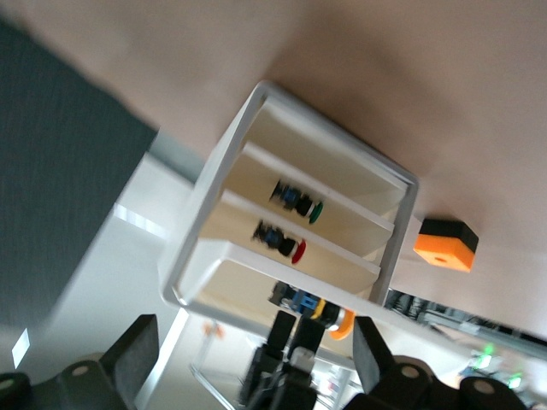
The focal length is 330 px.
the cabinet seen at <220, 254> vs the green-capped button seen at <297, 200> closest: The cabinet.
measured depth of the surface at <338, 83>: 37.6 cm.
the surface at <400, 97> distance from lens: 35.3 cm.
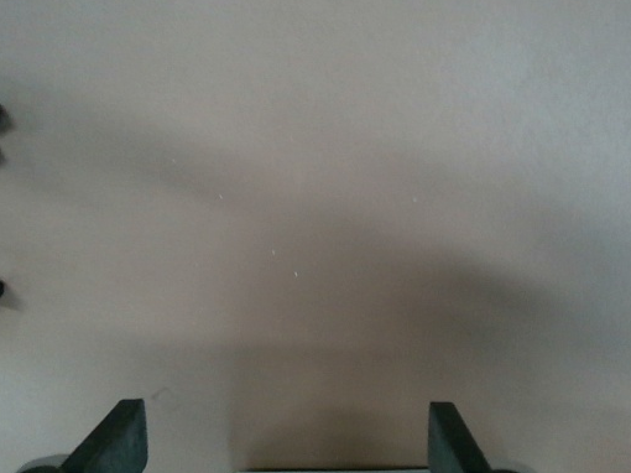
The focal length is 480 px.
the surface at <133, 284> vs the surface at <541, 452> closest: The surface at <133, 284>.
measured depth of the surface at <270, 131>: 34.6 cm.
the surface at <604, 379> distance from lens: 42.3 cm.
